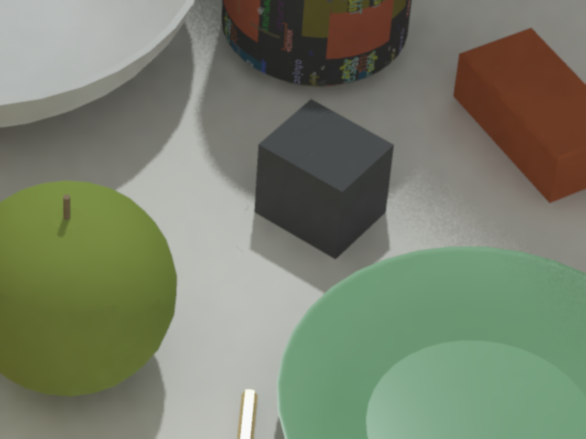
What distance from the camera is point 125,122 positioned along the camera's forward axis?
3.186ft

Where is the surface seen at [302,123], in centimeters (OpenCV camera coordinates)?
(0.4, -3.7, 92.3)

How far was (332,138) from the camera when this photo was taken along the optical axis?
0.918m

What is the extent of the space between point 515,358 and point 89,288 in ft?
0.549

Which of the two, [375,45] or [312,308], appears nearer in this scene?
[312,308]

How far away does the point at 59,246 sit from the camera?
825 mm

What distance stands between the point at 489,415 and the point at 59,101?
0.203 metres

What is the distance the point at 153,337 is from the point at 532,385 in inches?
5.59

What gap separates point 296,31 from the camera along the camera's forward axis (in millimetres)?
965

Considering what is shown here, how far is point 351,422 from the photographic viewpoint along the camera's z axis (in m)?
0.859

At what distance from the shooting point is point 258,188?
0.929 m

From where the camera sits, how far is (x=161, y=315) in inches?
33.16

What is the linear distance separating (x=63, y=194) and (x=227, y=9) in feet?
0.572

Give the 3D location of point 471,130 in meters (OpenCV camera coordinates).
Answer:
(0.072, -0.036, 0.979)

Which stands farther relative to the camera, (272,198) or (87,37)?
(87,37)

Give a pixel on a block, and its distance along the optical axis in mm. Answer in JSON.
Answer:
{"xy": [528, 109], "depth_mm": 952}

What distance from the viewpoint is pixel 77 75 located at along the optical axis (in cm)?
98.0
